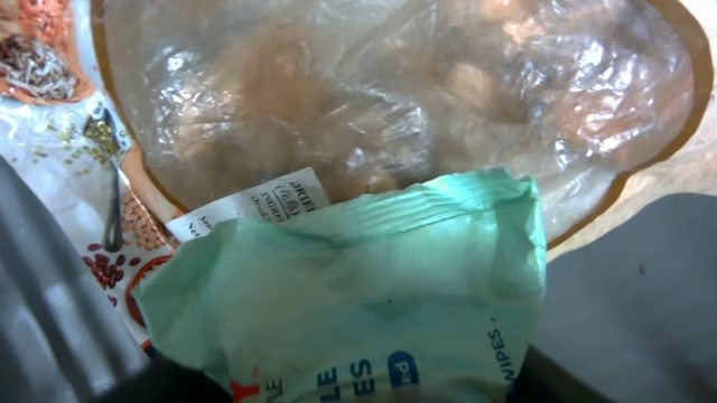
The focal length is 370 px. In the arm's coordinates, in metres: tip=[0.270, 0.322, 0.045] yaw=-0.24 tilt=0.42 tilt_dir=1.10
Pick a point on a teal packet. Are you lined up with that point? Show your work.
Teal packet: pixel (370, 300)
Going straight down, the gripper lands at: (356, 331)
Gap right in the picture ≈ 0.000 m
Gap up in the picture ≈ 0.016 m
Picture right, in the arm's axes = (cos(yaw), sin(yaw)) = (cos(-0.24), sin(-0.24)) = (0.971, -0.238)
Picture up, in the arm's axes = (-sin(yaw), cos(yaw)) = (0.238, 0.971)
Move = gap right × picture right + gap up × picture up = 0.000 × (0.971, -0.238) + 0.016 × (0.238, 0.971) = (0.004, 0.016) m
Target = tip + move = (0.270, 0.322) + (0.004, 0.016) = (0.274, 0.338) m
Distance to move = √(0.004² + 0.016²) = 0.016 m
Lined up (within 0.02 m)? 0.016 < 0.02, so yes
